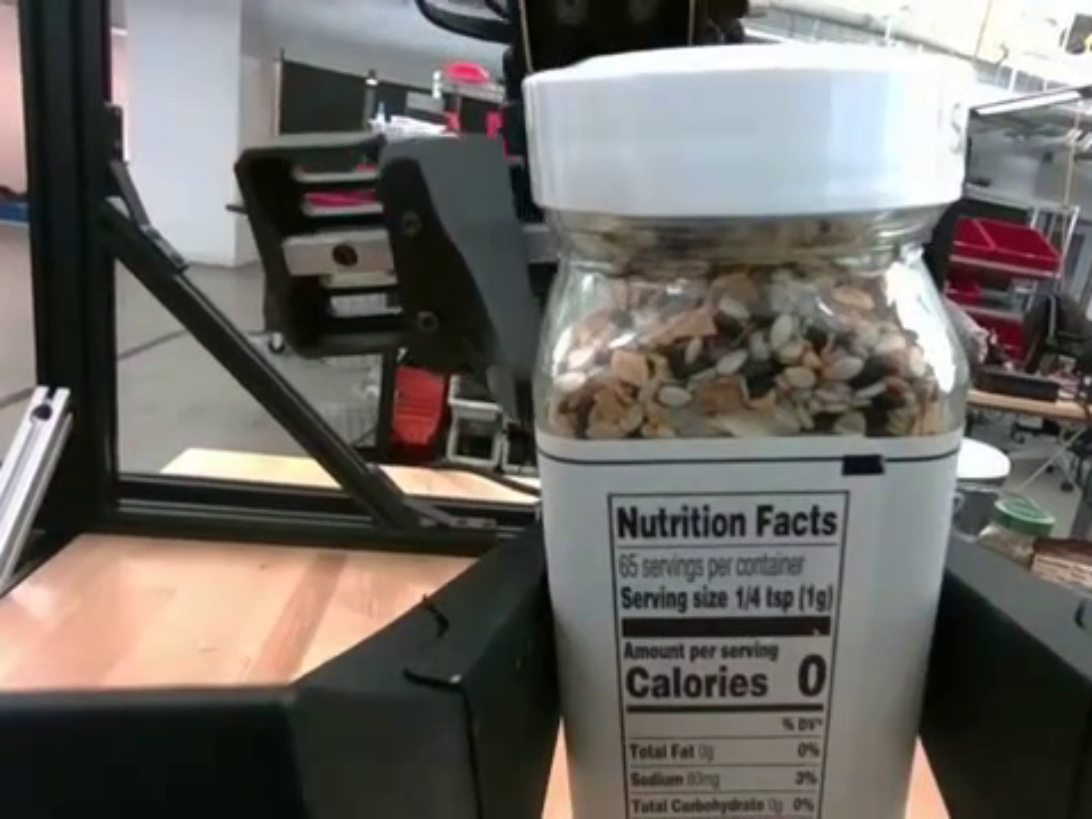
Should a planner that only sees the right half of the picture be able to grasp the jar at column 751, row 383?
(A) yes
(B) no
A
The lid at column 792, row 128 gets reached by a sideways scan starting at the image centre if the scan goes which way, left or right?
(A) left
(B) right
B
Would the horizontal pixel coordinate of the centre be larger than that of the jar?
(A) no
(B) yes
A
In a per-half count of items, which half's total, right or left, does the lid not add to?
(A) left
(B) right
A
